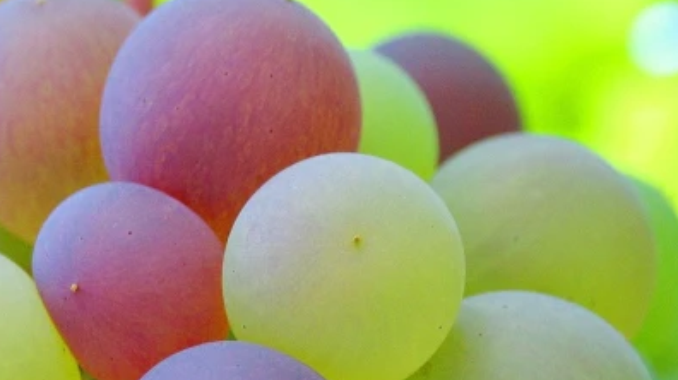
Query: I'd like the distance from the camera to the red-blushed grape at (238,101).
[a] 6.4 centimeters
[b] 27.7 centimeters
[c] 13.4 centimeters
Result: [c]
